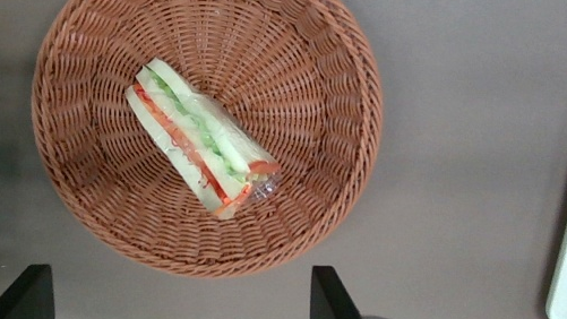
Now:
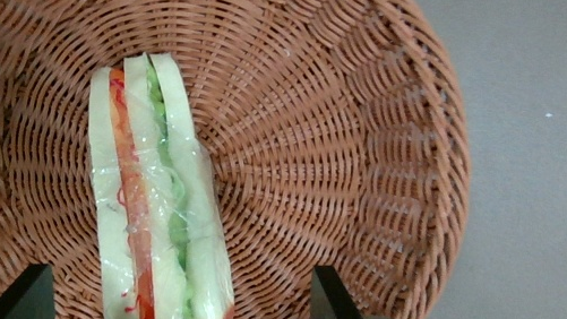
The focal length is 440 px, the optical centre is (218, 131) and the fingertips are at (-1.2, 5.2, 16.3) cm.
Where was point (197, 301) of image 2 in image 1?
[233, 164]
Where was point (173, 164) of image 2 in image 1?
[188, 112]
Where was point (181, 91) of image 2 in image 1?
[174, 74]
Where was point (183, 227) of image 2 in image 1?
[209, 137]
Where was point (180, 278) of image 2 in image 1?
[219, 159]
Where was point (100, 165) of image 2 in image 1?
[156, 135]
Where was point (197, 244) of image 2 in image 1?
[219, 140]
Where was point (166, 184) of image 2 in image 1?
[190, 123]
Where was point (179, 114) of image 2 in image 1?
[178, 85]
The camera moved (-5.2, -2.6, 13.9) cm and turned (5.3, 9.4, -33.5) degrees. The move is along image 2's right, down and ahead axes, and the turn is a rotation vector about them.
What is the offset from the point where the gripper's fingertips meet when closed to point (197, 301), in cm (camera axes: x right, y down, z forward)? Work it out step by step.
Same point in image 1: (233, 164)
Lens distortion: small
With the camera's turn undone = (233, 164) rotated by (-5.3, -9.4, 33.5) degrees = (131, 186)
Shift in y = 186 - 301 = -115 px
Pixels from centre = 186 - 131 = 55 px
Depth = (focal length · move down - pixels from centre · move ahead) / shift = (440 · (-2.6) - 55 · 13.9) / (-115) = (-1144 - 764.5) / (-115) = -1908.5 / (-115) = 16.6 cm
Right of the camera = (x - centre x) · depth / focal length = (197 - 218) · 16.6 / 440 = -0.8 cm
Down from the camera = (y - centre y) · depth / focal length = (301 - 131) · 16.6 / 440 = 6.4 cm
From the fingertips = (right, down, depth) - fingertips = (-0.8, 6.4, 16.6) - (-1.2, 5.2, 16.3) = (0.4, 1.2, 0.3) cm
Is that point where the fingertips would close? maybe
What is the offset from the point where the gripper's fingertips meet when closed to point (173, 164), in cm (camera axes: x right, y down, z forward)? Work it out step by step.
Same point in image 1: (188, 112)
Lens distortion: small
With the camera's turn undone = (188, 112) rotated by (-5.3, -9.4, 33.5) degrees = (122, 116)
Shift in x = 122 - 173 = -51 px
Pixels from centre = 122 - 218 = -96 px
Depth = (focal length · move right - pixels from centre · move ahead) / shift = (440 · (-5.2) - (-96) · 13.9) / (-51) = (-2288 - (-1334.4)) / (-51) = -953.6 / (-51) = 18.7 cm
Right of the camera = (x - centre x) · depth / focal length = (173 - 218) · 18.7 / 440 = -1.9 cm
Down from the camera = (y - centre y) · depth / focal length = (164 - 131) · 18.7 / 440 = 1.4 cm
From the fingertips = (right, down, depth) - fingertips = (-1.9, 1.4, 18.7) - (-1.2, 5.2, 16.3) = (-0.7, -3.8, 2.4) cm
Is that point where the fingertips would close? no
